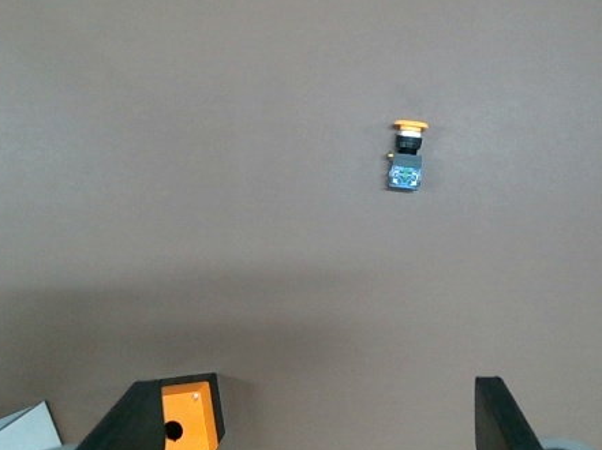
Relative to the surface at (601, 34), the surface at (58, 227) is further back by 0.095 m.
The distance of the orange cube seen at (187, 426) from the surface at (175, 187) is about 0.268 m.
The orange-capped button seen at (406, 156) and the surface at (415, 171) sit about 0.020 m from each other.
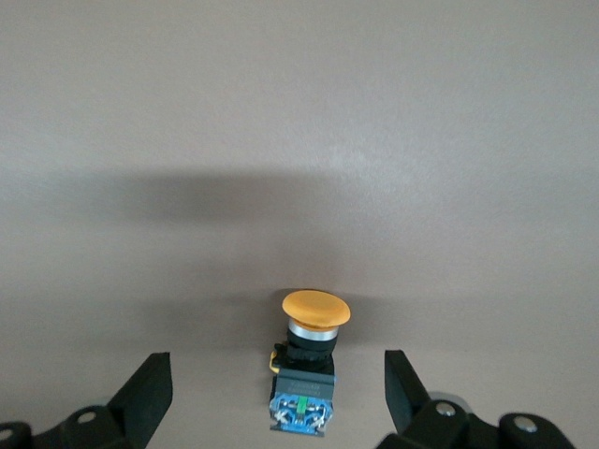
The distance of the button seen at (308, 367) from the surface at (105, 138) is about 0.172 m.
The surface at (428, 195) and the surface at (117, 113) sit about 0.184 m from each other.
